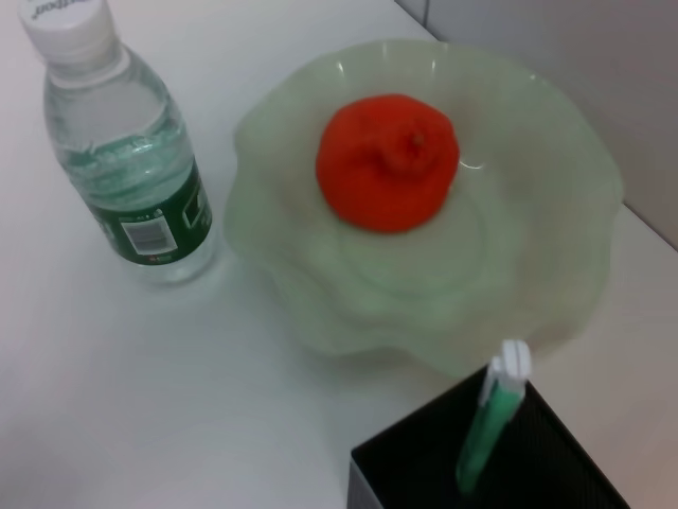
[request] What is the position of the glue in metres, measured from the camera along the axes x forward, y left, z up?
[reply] [0.239, -0.053, -0.061]
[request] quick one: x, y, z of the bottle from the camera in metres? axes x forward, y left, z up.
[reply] [0.289, 0.098, 0.038]
